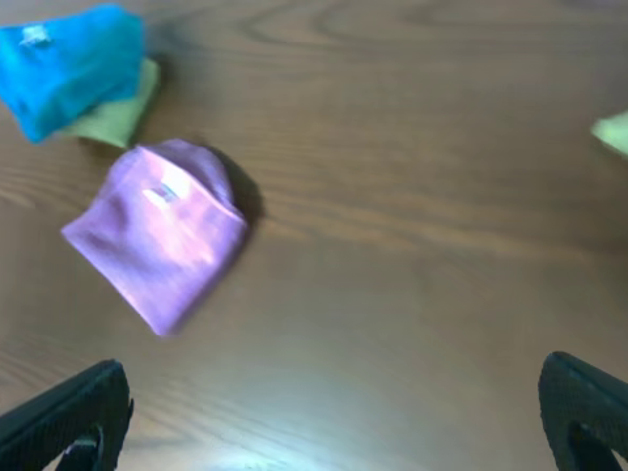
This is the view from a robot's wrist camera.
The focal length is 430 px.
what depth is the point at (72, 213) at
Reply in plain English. The camera sees the point at (72, 213) at a depth of 18.6 inches.
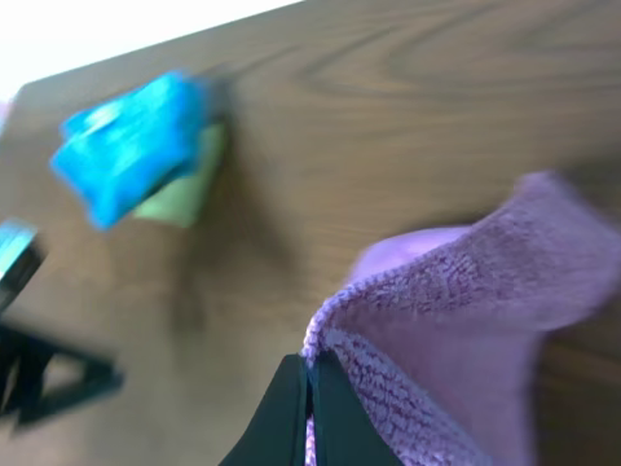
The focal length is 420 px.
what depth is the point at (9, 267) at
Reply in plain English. The camera sees the point at (9, 267) at a depth of 10.6 inches.
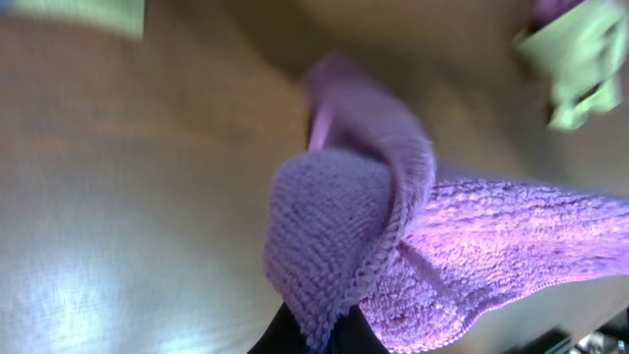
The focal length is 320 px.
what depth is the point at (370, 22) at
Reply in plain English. The camera sees the point at (370, 22) at a depth of 12.7 inches.
